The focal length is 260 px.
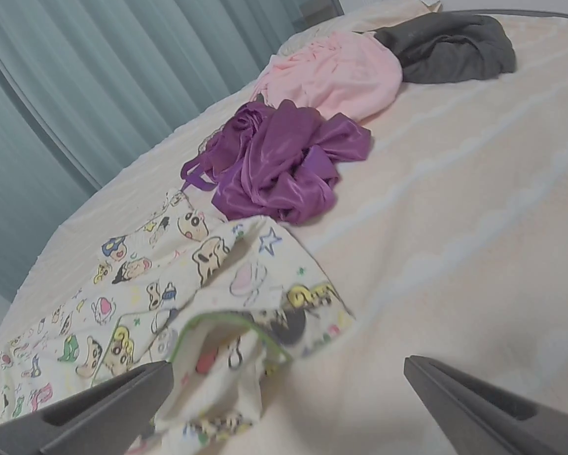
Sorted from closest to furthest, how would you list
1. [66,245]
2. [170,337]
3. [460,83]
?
[170,337]
[460,83]
[66,245]

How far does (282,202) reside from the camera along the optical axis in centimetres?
19.6

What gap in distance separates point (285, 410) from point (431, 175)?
0.643ft

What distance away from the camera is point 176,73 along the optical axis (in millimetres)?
1221

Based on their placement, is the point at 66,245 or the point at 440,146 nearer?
the point at 440,146

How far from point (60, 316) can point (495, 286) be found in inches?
21.09

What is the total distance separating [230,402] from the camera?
0.370 feet

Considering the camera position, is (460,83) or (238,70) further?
(238,70)

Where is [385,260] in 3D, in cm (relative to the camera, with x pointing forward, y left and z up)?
(15.6, -6.5, -2.1)

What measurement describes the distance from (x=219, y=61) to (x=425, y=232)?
1.511 m

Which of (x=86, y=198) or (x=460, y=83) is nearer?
(x=460, y=83)

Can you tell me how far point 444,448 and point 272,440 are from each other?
0.082 m

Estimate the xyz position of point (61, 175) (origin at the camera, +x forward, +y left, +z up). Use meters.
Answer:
(1.260, 1.376, 0.332)

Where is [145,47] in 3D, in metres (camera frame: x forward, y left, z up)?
(1.100, 0.739, 0.969)

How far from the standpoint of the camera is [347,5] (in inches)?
38.68

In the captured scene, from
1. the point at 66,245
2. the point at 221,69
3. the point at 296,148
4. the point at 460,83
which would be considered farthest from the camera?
the point at 221,69

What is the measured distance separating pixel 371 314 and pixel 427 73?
354 mm

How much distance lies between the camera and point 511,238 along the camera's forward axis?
121mm

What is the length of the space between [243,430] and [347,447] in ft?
0.182

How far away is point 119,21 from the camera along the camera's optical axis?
979mm

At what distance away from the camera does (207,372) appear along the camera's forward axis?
11.6 centimetres

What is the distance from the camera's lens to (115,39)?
1020 mm

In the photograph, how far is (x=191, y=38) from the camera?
115.2 cm
